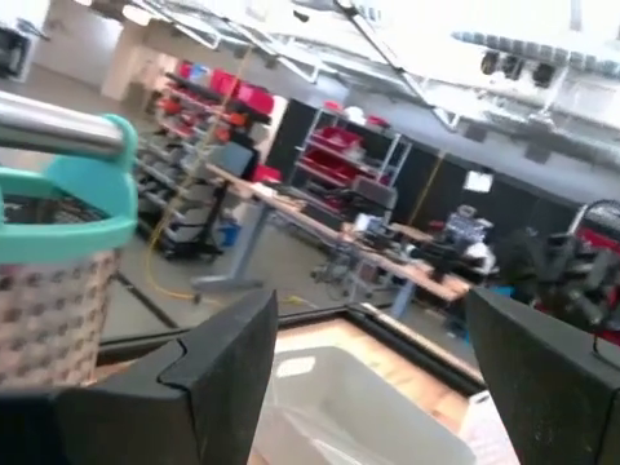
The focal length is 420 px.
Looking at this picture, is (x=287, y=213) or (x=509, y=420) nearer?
(x=509, y=420)

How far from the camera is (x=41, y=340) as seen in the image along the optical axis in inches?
9.02

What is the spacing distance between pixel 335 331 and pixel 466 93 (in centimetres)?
454.9

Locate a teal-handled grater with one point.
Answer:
(17,221)

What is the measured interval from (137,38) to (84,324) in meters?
5.657

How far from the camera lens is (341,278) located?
3733 millimetres

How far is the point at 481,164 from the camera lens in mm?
4508

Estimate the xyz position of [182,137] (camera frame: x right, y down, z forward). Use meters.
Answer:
(-0.947, -0.711, 3.204)

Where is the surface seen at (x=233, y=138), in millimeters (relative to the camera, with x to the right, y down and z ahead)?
(-523, -643, 2922)

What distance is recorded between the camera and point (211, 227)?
10.952 feet

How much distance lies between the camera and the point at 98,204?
0.897 ft

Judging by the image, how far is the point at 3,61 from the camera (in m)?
4.646

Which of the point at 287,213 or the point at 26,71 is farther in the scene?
the point at 26,71

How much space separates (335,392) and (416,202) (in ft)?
14.652

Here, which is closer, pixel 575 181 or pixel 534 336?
pixel 534 336

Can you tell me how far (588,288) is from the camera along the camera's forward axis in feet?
1.688

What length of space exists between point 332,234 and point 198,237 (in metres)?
1.340

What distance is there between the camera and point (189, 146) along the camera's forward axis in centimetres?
311.1
